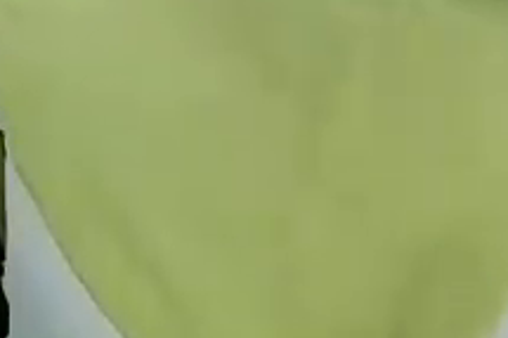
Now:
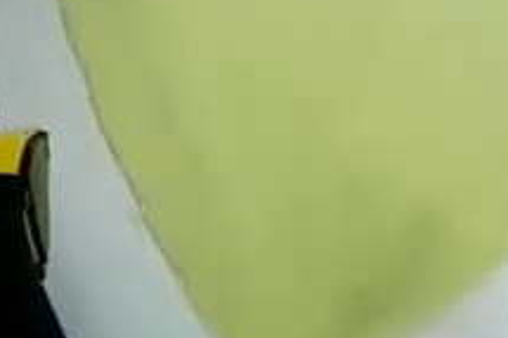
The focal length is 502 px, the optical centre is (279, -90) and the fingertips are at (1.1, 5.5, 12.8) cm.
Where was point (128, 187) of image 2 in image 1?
[105, 316]
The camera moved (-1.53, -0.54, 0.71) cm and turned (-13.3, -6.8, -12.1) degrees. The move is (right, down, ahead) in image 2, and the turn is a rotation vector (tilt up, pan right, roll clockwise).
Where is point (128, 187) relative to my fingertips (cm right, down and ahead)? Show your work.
Same point in image 1: (105, 316)
Lens distortion: too large to triangulate
Estimated depth ≈ 16.5 cm
Right of the camera ≈ -5.8 cm
Down from the camera ≈ 10.6 cm
From the fingertips = (right, down, depth) - fingertips = (-5.8, 10.6, 16.5) - (1.1, 5.5, 12.8) = (-6.9, 5.1, 3.7) cm
Is that point where the fingertips would close? no
